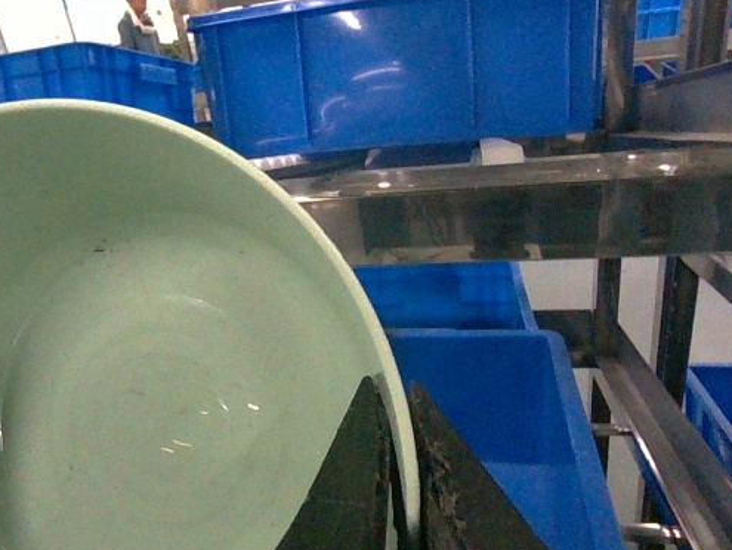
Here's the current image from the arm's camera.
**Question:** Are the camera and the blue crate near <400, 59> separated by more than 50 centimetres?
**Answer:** yes

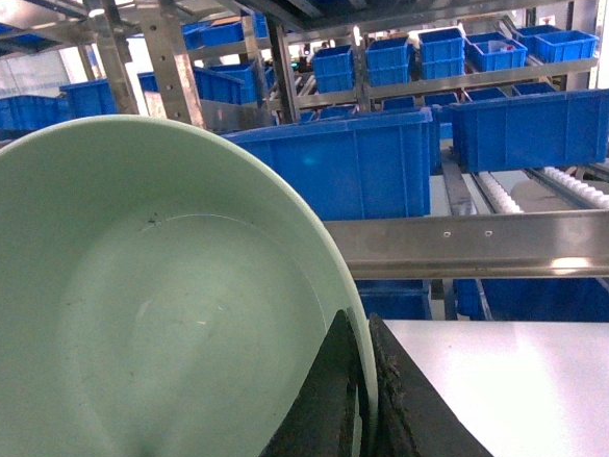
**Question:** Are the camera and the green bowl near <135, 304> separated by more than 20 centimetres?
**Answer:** no

